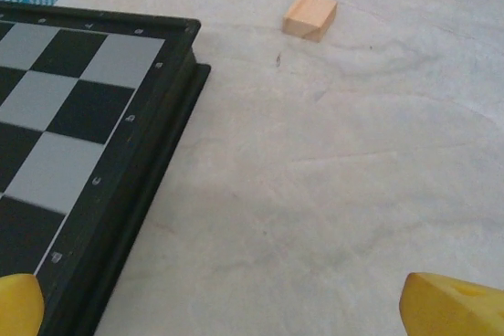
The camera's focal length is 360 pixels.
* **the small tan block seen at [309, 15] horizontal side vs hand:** right
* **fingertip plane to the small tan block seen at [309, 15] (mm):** 205
